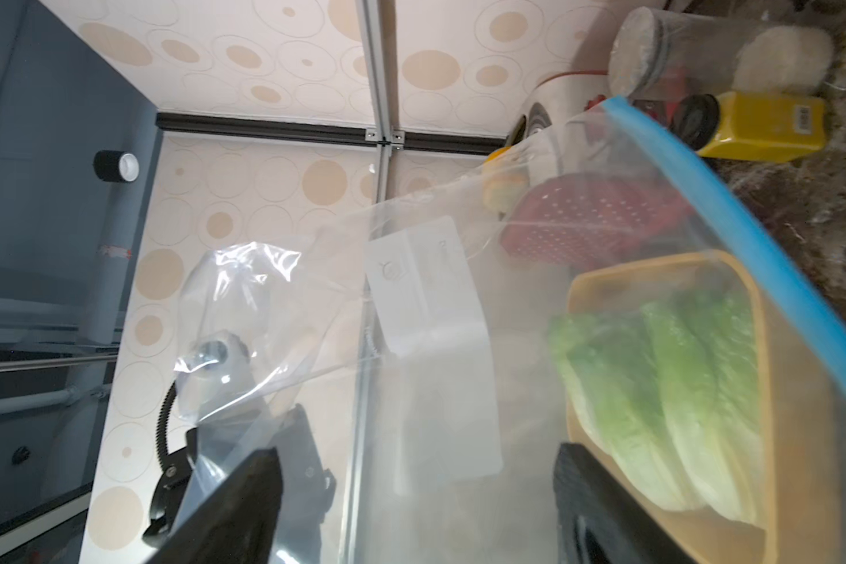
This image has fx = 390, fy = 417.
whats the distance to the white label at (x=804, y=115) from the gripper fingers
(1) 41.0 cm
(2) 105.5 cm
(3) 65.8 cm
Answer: (1)
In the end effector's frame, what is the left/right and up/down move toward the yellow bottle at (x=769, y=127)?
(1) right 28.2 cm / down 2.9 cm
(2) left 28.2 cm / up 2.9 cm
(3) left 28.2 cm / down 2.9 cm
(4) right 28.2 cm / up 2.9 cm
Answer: (4)
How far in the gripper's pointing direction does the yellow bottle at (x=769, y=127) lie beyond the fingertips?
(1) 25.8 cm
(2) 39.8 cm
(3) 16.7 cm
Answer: (1)
